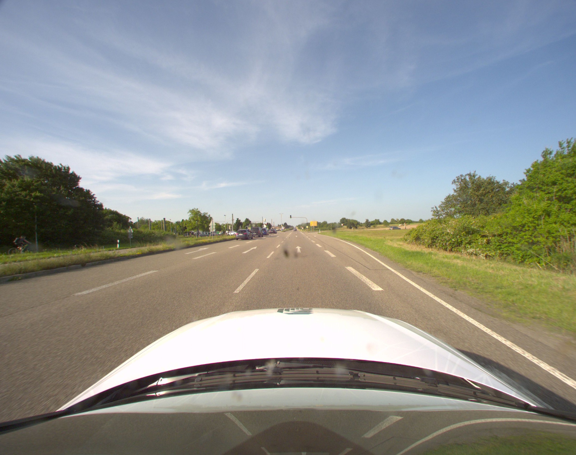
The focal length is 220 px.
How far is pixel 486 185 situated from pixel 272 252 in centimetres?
2079

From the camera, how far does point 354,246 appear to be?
1651cm

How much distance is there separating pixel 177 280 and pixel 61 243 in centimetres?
3331

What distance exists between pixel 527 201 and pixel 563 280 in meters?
4.37

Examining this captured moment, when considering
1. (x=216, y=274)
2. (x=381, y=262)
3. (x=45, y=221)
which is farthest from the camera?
(x=45, y=221)

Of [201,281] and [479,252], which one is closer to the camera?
[201,281]

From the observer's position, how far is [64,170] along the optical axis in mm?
26917

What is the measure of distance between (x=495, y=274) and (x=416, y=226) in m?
11.6

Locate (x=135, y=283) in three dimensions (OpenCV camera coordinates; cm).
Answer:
(-443, 159, 608)

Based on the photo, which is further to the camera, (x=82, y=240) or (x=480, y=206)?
(x=82, y=240)

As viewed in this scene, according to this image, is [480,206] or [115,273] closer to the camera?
[115,273]

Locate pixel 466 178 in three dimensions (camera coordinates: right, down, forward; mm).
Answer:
(17278, -4680, 21298)

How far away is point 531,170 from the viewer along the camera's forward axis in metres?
8.44

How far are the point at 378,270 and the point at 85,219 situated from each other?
33950mm

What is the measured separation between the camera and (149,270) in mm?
8139

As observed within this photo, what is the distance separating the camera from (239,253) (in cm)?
1341

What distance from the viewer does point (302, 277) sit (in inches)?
253

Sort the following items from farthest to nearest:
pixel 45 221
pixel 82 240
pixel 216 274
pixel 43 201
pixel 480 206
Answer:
pixel 82 240, pixel 45 221, pixel 43 201, pixel 480 206, pixel 216 274

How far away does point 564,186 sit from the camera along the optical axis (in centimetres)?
750

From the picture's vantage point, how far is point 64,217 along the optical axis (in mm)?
23772

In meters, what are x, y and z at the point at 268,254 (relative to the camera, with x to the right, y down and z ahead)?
(-1.40, 1.62, 12.65)

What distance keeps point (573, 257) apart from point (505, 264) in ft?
5.72

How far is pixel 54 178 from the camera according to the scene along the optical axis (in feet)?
79.9
